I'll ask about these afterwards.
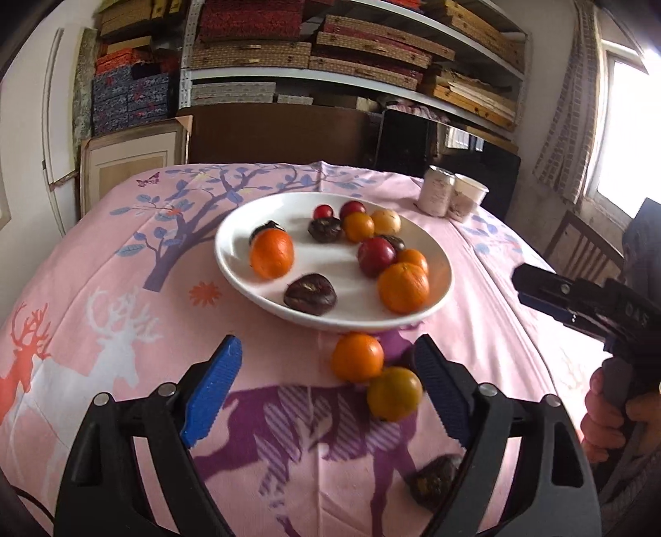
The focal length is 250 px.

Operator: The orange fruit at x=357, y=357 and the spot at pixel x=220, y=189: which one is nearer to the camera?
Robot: The orange fruit at x=357, y=357
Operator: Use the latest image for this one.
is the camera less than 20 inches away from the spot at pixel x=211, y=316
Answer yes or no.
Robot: Yes
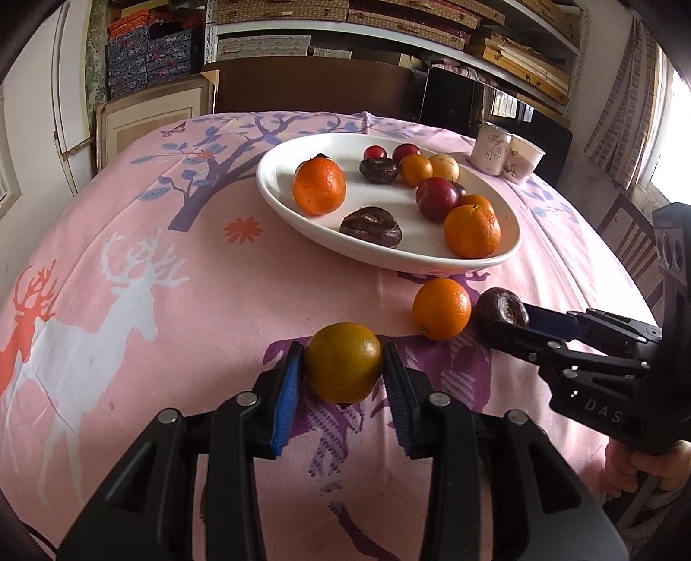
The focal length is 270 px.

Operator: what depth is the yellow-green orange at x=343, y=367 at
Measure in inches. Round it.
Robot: 4 inches
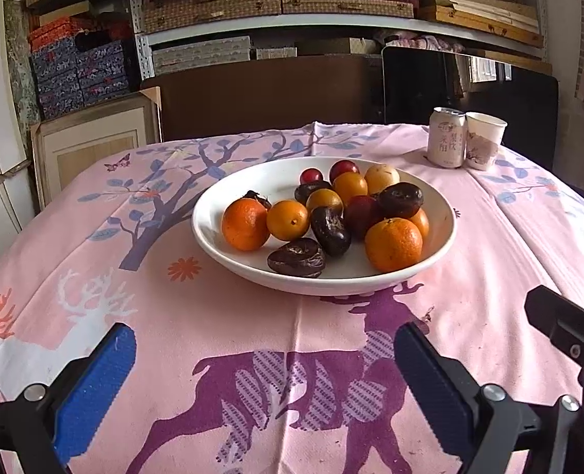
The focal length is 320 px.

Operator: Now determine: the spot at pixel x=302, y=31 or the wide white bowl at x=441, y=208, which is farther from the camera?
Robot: The spot at pixel x=302, y=31
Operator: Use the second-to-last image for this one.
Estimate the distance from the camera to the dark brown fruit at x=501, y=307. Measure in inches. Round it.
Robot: 6 inches
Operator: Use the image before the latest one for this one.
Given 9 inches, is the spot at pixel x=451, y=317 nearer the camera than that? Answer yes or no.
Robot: Yes
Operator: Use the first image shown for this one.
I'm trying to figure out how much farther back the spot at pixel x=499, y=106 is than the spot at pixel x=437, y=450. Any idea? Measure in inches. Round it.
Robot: 33 inches
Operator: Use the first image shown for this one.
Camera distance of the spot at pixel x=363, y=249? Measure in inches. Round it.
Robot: 10 inches
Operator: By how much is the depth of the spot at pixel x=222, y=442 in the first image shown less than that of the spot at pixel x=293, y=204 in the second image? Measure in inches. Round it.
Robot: 4 inches
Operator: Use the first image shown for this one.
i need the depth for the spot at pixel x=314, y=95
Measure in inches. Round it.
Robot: 41 inches
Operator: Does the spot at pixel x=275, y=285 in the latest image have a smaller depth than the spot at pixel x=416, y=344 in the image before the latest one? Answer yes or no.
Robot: No
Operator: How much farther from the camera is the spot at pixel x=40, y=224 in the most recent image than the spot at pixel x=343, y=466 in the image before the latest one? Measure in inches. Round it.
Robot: 10 inches
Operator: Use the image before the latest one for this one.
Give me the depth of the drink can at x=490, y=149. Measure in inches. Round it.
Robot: 14 inches
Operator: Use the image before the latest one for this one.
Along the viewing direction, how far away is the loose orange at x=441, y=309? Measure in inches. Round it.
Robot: 5 inches
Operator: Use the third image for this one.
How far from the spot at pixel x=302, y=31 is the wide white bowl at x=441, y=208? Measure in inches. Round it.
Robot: 47 inches
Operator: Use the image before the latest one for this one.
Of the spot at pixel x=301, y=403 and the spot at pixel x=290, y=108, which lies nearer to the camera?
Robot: The spot at pixel x=301, y=403
